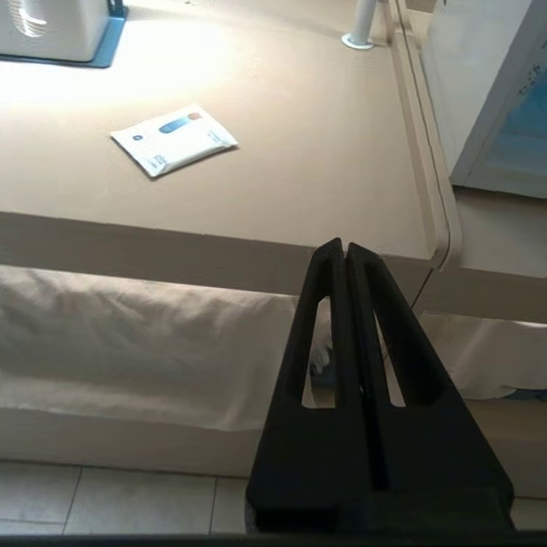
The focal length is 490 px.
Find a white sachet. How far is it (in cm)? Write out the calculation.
Position in the image: (178, 137)
Endpoints: (130, 155), (219, 124)
Size in the image = sqrt((219 - 130)^2 + (155 - 124)^2) = 94 px
Actual size: about 11.9 cm
Distance from the camera = focal length * actual size / size in the image = 490 * 11.9 / 94 = 62.0 cm
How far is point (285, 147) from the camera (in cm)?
63.3
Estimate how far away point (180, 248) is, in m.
0.541
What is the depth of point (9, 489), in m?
1.147
